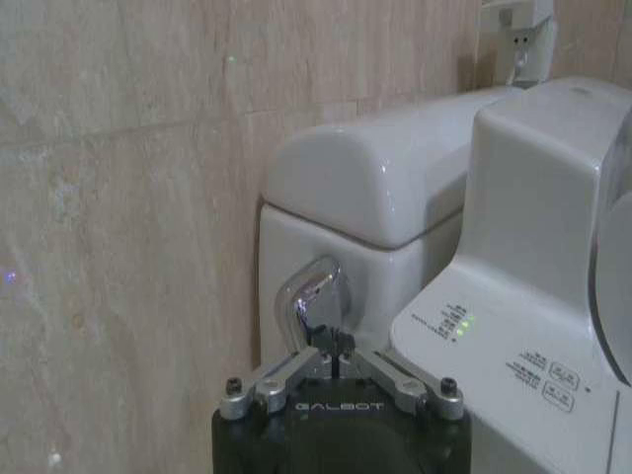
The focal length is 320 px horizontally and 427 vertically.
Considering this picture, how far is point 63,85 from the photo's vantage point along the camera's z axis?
209mm

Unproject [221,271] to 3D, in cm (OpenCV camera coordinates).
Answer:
(-9.3, 2.0, 30.4)

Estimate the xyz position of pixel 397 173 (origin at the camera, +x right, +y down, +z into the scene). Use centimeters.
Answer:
(5.9, -4.0, 24.3)

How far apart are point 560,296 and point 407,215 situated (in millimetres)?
102

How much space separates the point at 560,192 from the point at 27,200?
32.3 cm

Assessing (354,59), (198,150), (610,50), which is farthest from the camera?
(610,50)

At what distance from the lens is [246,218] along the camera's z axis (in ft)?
1.051

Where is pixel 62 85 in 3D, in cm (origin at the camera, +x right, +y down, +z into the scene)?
(-16.9, -7.8, 20.9)

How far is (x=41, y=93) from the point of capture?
0.661 ft

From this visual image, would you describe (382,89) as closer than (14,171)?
No

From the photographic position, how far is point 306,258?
295 millimetres

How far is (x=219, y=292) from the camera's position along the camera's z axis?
305mm

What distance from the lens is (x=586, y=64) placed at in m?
0.637

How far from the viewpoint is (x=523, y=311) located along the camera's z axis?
0.606 feet

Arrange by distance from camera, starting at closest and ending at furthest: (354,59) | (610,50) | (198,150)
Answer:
1. (198,150)
2. (354,59)
3. (610,50)

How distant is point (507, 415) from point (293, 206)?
209mm

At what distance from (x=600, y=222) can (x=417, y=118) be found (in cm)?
17.0

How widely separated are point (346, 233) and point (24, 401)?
24.2 cm

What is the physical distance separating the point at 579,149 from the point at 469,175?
5.9 centimetres

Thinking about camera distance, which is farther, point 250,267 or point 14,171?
point 250,267

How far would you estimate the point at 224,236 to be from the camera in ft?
0.999

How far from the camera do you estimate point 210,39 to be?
27.5cm

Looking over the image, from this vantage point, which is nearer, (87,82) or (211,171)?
(87,82)
